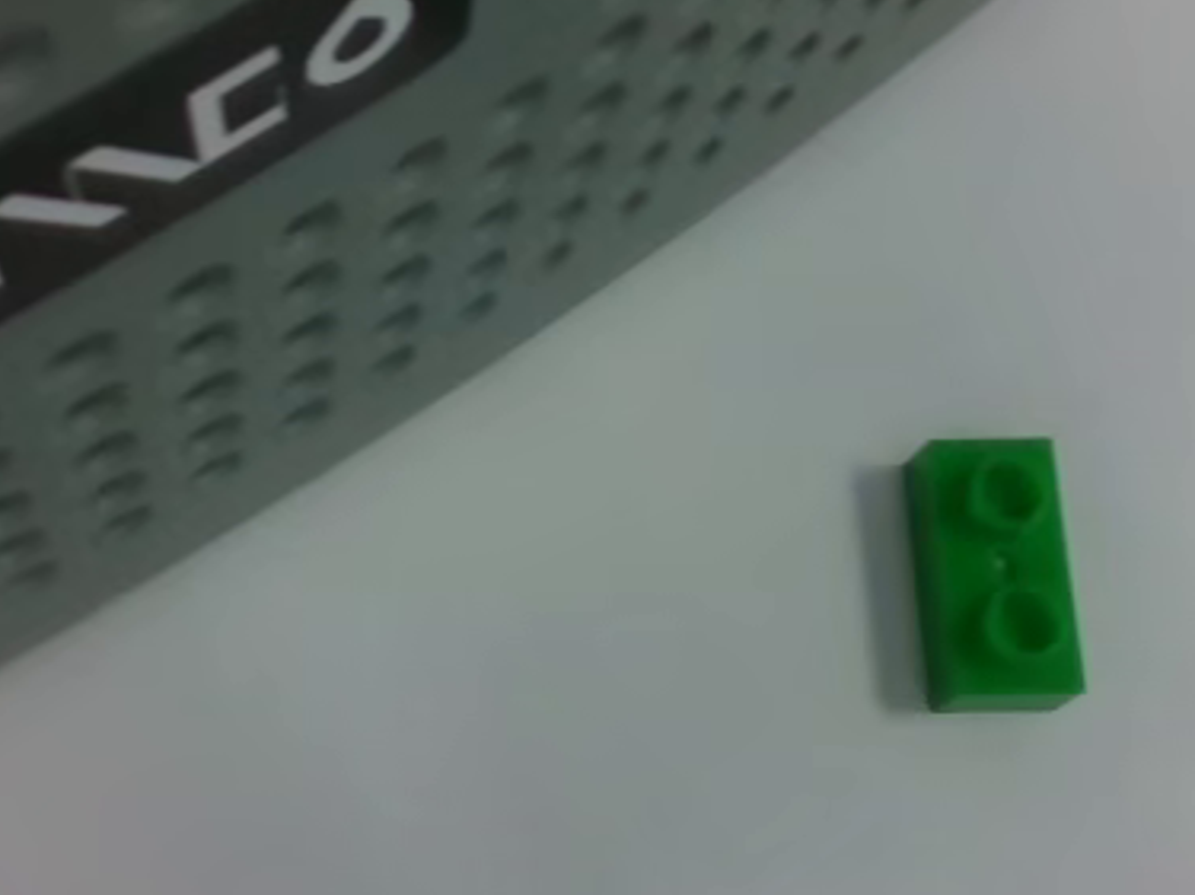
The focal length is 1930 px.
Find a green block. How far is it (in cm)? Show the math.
Location: (986, 571)
Opposite edges: (975, 442), (1008, 707)
Span in pixels = sqrt((1008 - 975)**2 + (707 - 442)**2) = 267 px
Physical span ~ 3.3 cm
Depth = focal length * physical span / span in pixels = 1930 * 3.3 / 267 = 23.9 cm
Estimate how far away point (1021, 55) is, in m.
0.266
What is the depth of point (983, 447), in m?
0.237
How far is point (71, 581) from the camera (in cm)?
19.9
